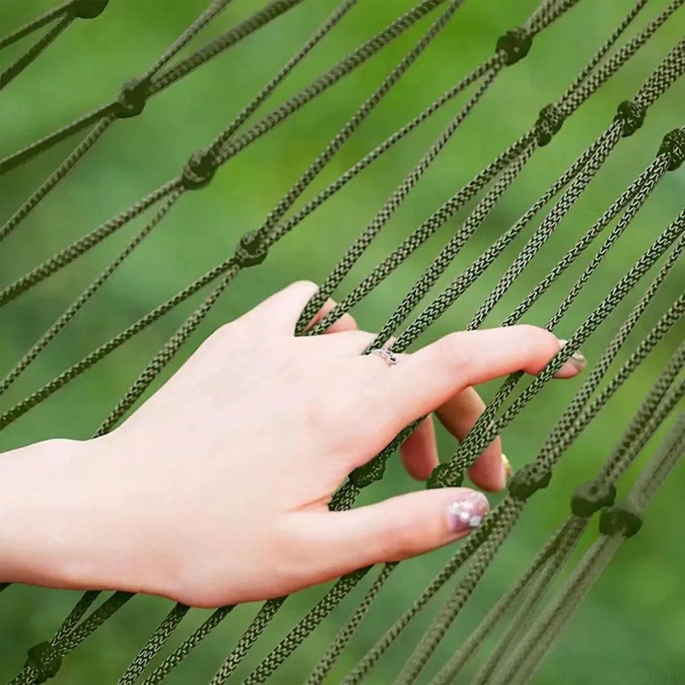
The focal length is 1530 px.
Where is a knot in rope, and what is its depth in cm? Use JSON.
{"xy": [592, 498], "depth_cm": 43.0}
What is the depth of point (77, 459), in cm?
43.9
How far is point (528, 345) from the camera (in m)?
0.426
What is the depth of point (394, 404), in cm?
41.7
